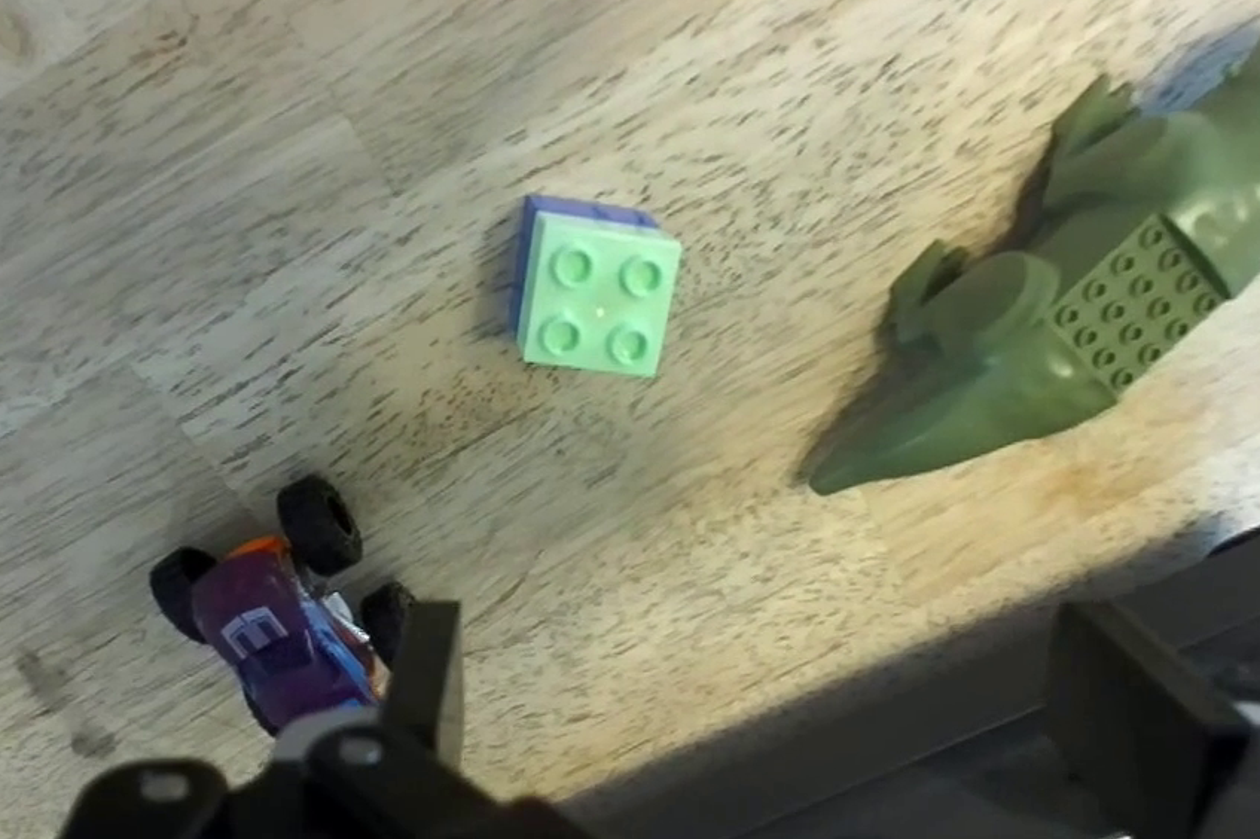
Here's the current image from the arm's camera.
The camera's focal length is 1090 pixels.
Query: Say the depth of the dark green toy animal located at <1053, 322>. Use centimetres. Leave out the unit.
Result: 24.7
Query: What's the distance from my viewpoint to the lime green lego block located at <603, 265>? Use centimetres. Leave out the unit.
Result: 25.3
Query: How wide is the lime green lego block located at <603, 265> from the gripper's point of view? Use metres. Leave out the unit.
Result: 0.036
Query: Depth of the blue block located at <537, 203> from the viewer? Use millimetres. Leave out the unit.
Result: 263
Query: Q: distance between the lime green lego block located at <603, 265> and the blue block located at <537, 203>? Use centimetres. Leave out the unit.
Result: 2.5
